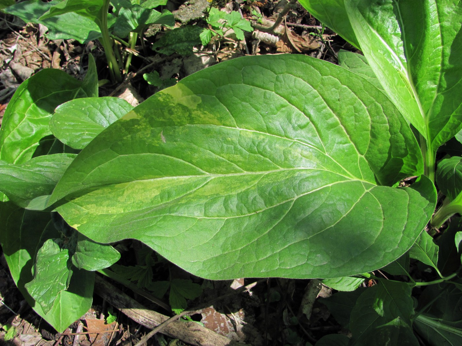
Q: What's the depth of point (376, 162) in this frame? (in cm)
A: 34.6
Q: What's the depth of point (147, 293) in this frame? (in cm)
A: 45.5
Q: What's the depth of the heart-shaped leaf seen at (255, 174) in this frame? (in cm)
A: 32.7
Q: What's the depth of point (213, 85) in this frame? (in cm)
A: 31.7
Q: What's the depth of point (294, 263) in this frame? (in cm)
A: 28.6
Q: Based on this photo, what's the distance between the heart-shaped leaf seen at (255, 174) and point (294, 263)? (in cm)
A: 8.3
